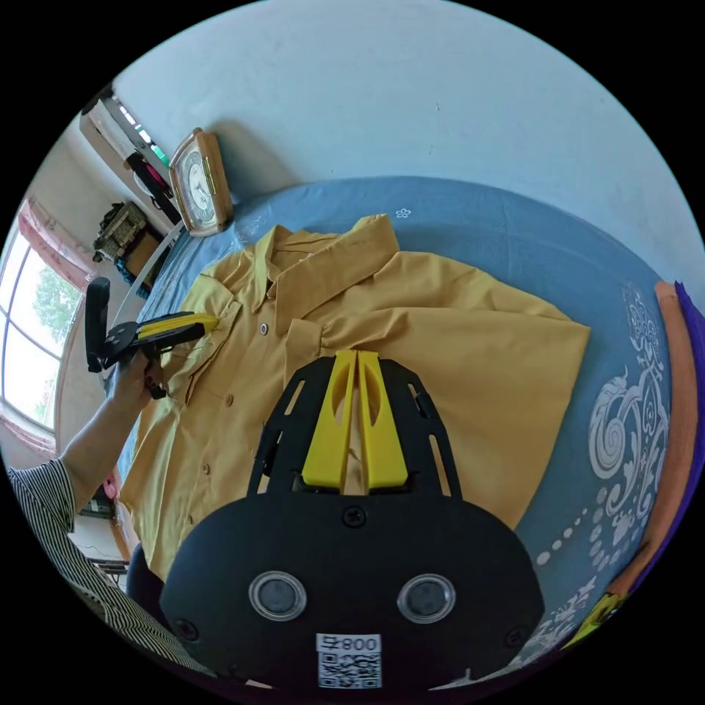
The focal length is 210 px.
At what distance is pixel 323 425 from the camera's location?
2.97 inches

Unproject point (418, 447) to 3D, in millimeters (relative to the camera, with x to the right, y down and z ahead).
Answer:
(23, 31, 68)

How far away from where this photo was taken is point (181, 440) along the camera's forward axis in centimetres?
26.6

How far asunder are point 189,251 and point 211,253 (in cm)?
28.2

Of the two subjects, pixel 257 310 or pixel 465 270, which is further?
pixel 257 310

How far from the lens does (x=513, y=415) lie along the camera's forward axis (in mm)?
139

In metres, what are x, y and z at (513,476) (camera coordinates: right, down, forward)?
(0.133, 0.098, 0.126)

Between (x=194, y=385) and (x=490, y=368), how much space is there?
41.7 centimetres

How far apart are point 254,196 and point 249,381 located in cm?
70.0

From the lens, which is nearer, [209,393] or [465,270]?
[465,270]

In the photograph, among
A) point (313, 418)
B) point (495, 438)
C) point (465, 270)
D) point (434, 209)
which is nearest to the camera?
point (313, 418)

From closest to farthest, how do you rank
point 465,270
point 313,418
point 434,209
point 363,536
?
point 363,536 → point 313,418 → point 465,270 → point 434,209

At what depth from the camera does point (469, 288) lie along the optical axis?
0.615ft

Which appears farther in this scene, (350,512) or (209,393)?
(209,393)

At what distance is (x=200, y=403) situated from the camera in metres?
0.276

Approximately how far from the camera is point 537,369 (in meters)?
0.138

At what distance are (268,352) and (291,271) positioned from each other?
110 mm

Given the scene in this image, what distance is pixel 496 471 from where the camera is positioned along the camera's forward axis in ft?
0.435

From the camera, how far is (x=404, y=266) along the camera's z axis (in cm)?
21.5

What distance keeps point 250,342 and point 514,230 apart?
41.2 centimetres

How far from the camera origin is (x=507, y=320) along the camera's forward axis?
15.5 cm

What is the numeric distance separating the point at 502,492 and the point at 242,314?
0.400 meters

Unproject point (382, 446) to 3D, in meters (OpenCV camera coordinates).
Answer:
(0.010, 0.031, 0.069)
